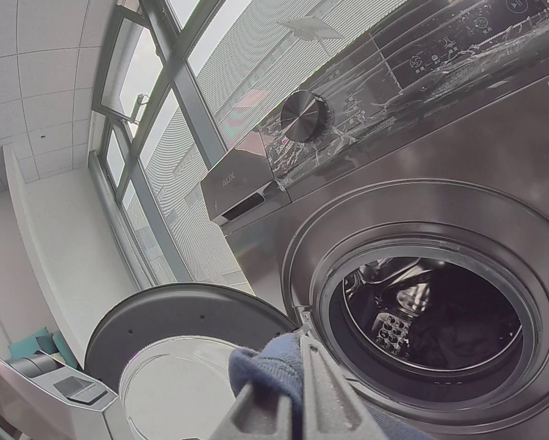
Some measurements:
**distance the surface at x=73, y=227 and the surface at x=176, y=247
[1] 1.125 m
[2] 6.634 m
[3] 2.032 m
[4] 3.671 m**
3

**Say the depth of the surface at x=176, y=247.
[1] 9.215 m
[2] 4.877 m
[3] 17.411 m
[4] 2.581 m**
4

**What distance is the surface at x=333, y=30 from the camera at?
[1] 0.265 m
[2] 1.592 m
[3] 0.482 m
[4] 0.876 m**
4

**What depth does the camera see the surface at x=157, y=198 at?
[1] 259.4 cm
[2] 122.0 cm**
1

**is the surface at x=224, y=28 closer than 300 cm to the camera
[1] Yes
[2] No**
1

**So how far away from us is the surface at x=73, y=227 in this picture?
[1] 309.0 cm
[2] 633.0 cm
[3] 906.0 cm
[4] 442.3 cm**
1

